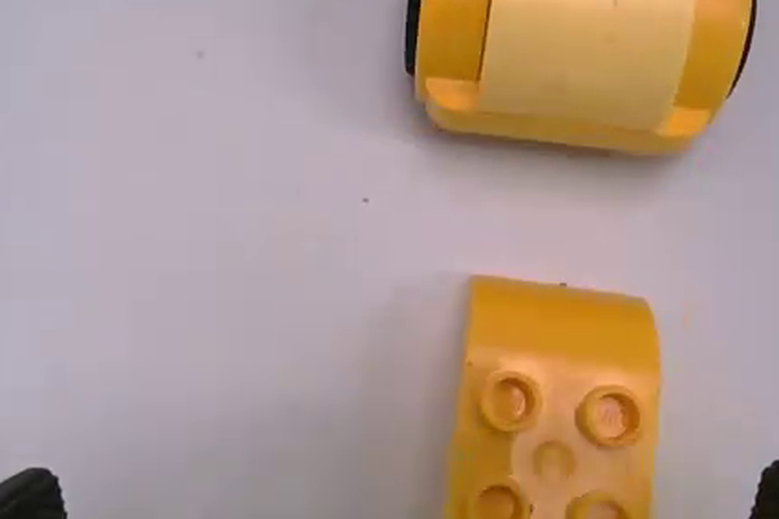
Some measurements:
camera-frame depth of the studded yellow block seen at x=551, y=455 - 111 millimeters.
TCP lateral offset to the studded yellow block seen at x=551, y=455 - 22 millimeters right.
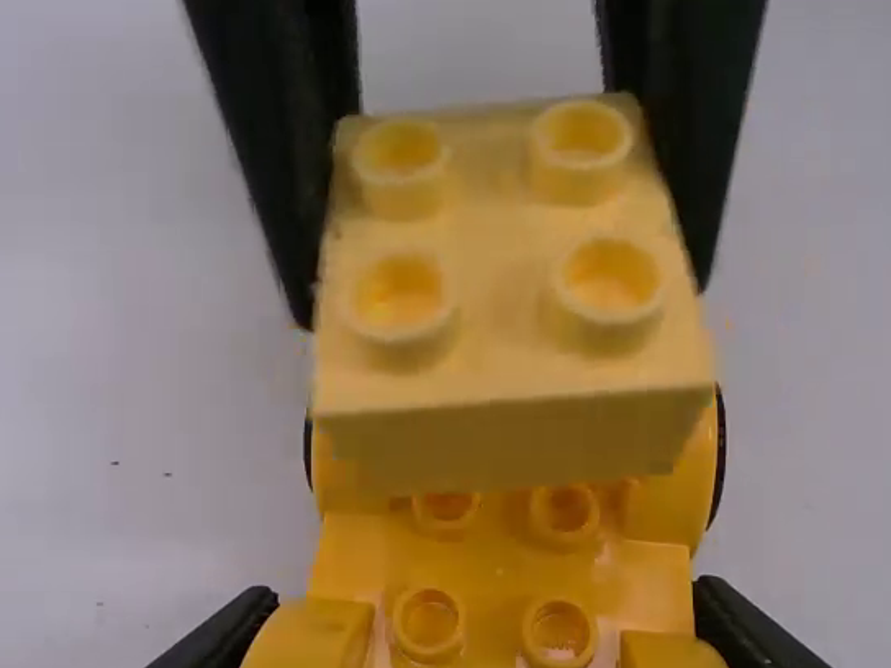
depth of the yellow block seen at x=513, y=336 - 52 millimeters.
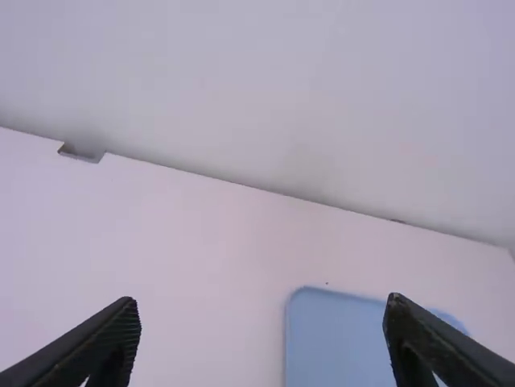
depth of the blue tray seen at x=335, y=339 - 392 millimeters.
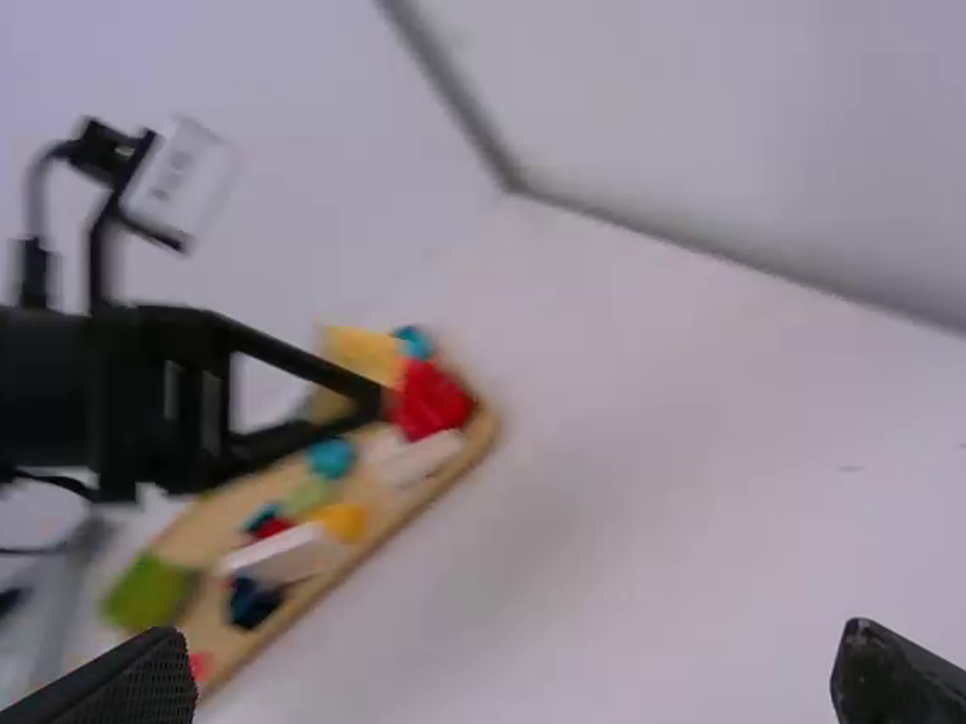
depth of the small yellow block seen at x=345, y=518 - 497 millimeters.
